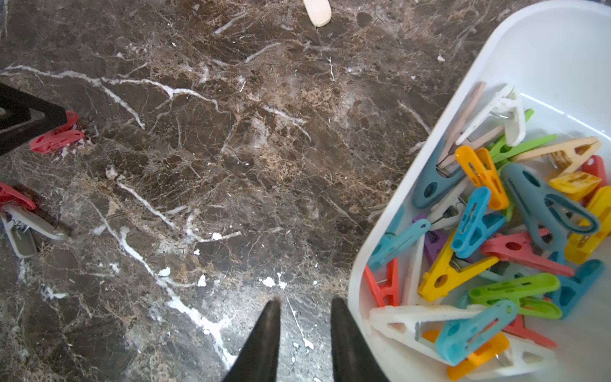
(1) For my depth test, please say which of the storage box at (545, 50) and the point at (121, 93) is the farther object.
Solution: the point at (121, 93)
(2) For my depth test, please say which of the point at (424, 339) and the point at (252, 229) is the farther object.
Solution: the point at (252, 229)
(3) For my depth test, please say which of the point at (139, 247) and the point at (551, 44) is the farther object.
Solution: the point at (139, 247)
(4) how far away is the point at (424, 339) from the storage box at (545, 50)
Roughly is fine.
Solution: 0.21 m
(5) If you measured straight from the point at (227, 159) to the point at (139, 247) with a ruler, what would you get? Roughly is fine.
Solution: 0.12 m
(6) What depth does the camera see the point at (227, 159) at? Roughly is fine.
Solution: 0.21 m
